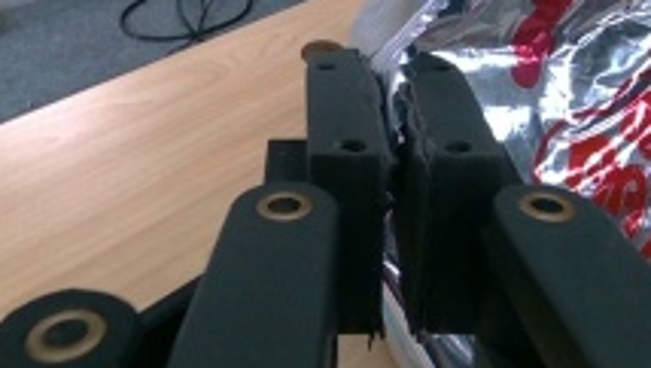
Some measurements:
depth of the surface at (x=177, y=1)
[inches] Approximately 69.6 inches.
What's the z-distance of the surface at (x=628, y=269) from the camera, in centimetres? Approximately 6.5 centimetres.
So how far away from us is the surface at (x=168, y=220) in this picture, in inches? Approximately 19.5 inches.
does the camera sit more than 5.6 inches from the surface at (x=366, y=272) No.
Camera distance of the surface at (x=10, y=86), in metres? Approximately 1.483 metres.
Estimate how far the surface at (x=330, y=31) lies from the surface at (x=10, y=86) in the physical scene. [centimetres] Approximately 108.3 centimetres.
